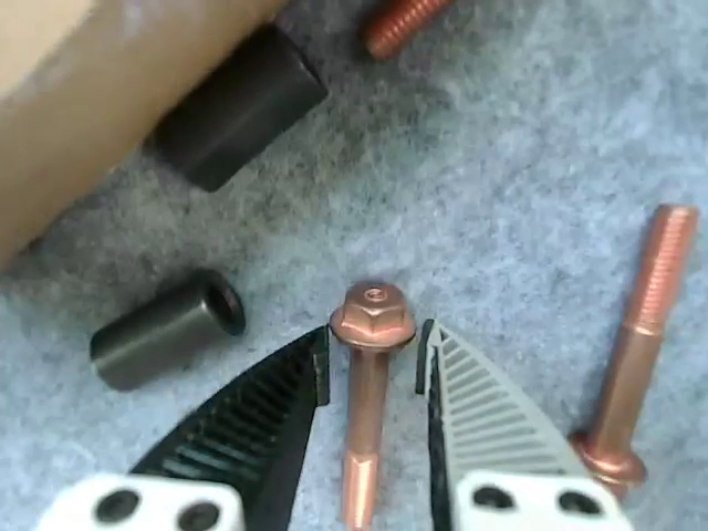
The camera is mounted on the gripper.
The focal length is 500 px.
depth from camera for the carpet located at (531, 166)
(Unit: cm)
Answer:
Approximately 11.3 cm.
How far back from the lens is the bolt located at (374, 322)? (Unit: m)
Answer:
Approximately 0.112 m.
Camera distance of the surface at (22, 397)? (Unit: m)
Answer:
Approximately 0.140 m.
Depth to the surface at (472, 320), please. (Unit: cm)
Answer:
Approximately 12.7 cm.
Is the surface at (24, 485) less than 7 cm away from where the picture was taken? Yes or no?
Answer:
No.
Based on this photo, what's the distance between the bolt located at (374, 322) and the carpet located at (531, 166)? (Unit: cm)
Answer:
Approximately 5.0 cm.
